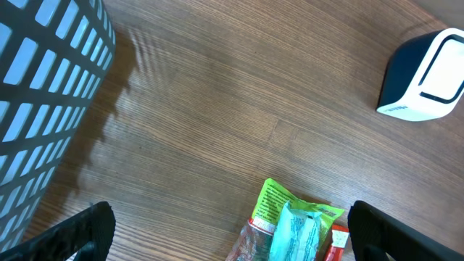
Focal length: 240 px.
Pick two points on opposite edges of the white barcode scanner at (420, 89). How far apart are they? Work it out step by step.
True span ≈ 12.5 cm
Opposite edges: (420, 36), (420, 120)
Span in the image = 120 − 36 = 84 px
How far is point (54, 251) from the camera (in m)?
0.07
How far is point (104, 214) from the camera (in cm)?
8.9
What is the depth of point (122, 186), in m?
0.32
